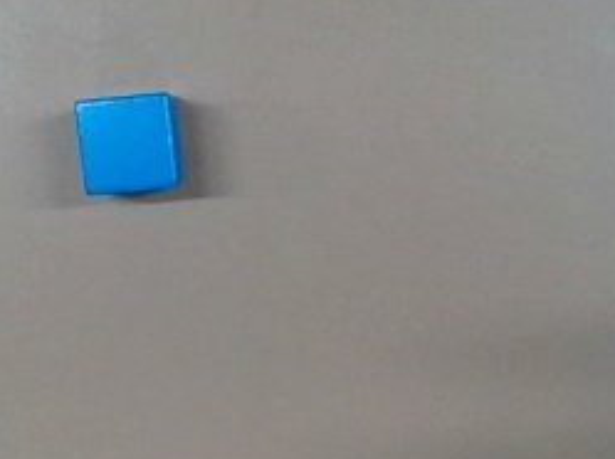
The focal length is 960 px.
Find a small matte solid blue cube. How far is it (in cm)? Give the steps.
Pixel: (129, 154)
Opposite edges: (81, 150), (179, 139)
Size in pixels = sqrt((179 - 81)^2 + (150 - 139)^2) = 99 px
Physical size ≈ 5.2 cm
Distance = focal length * physical size / size in pixels = 960 * 5.2 / 99 = 50.4 cm
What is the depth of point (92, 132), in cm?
50.1
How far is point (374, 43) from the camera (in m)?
0.539
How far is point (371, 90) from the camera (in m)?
0.542
